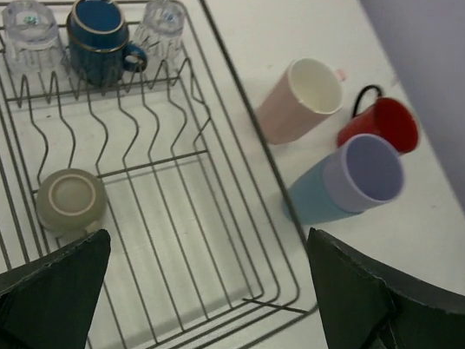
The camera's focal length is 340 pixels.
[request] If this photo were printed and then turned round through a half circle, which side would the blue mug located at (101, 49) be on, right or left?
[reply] Right
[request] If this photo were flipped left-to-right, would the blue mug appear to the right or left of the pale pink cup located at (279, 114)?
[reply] Right
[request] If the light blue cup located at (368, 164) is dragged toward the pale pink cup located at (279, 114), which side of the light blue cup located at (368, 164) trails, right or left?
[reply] Right
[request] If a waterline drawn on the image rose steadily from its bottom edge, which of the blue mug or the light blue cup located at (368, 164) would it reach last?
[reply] The blue mug
